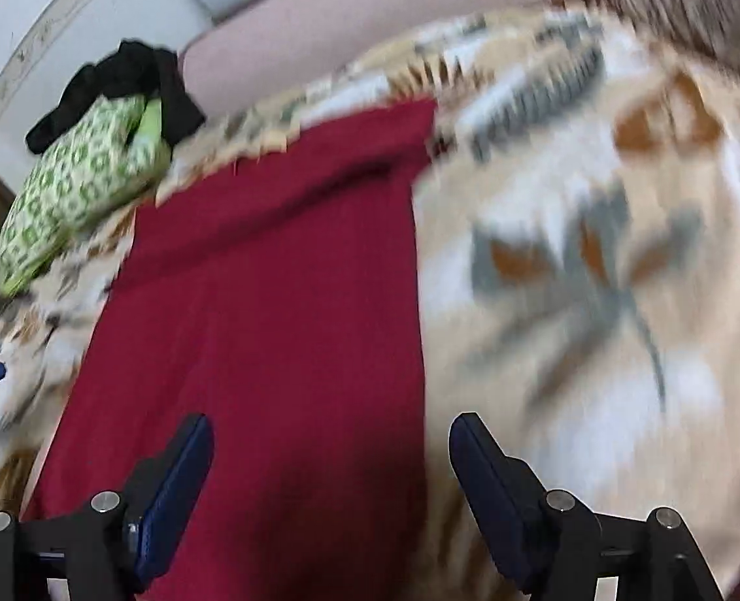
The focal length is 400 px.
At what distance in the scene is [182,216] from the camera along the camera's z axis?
0.452 meters

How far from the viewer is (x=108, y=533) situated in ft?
0.185

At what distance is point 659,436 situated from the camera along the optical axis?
0.129 metres

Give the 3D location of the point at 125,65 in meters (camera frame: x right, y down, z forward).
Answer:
(-0.457, -0.466, 0.579)

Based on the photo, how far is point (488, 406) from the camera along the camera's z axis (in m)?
0.179

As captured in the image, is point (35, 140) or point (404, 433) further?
point (35, 140)

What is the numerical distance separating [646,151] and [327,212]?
0.254 meters

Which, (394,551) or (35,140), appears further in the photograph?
(35,140)

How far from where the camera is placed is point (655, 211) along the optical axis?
199 mm

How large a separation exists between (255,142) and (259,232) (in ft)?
0.785

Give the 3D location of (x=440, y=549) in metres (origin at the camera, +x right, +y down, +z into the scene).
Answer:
(0.032, 0.101, 0.141)

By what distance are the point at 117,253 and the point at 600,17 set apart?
0.764 metres

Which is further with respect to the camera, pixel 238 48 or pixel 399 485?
pixel 238 48

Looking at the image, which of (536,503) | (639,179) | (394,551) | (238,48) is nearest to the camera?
(536,503)

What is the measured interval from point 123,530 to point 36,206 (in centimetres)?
78.3

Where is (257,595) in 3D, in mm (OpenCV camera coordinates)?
(-49, 140, 148)

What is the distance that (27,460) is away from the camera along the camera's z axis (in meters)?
0.292

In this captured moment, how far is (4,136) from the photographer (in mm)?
855

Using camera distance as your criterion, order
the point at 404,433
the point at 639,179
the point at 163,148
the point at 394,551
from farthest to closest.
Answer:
the point at 163,148, the point at 639,179, the point at 404,433, the point at 394,551

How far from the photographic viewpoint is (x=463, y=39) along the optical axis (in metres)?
0.430

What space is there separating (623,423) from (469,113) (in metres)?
0.279

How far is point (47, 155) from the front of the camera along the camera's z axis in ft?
1.876

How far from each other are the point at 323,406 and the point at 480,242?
0.136 metres
